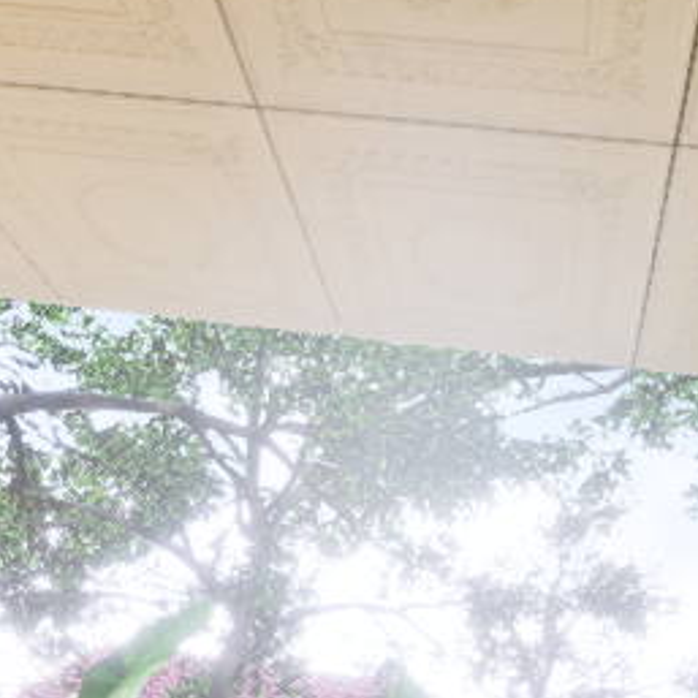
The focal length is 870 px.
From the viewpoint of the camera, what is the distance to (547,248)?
244 centimetres

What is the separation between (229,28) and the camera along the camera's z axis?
2.15 meters

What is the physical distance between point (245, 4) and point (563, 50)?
2.22ft

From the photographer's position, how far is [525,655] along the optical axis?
33999mm

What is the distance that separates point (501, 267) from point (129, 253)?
3.92ft

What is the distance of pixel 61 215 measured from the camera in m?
2.92

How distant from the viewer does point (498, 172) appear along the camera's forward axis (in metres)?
2.25

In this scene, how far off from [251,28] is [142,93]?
1.30 ft

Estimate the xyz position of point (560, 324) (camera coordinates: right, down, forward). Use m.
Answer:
(0.68, -0.07, 2.73)

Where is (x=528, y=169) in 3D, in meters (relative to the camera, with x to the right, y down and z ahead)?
(0.46, -0.43, 2.21)

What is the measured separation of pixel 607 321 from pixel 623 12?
3.50ft

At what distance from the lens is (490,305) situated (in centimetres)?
274

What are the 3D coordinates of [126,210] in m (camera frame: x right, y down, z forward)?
(-0.61, -0.37, 2.81)

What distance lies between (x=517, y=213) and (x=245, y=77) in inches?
28.6

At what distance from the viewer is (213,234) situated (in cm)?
280

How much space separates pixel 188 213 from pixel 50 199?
0.42m

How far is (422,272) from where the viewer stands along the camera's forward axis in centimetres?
269

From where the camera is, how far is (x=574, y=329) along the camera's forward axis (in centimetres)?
273
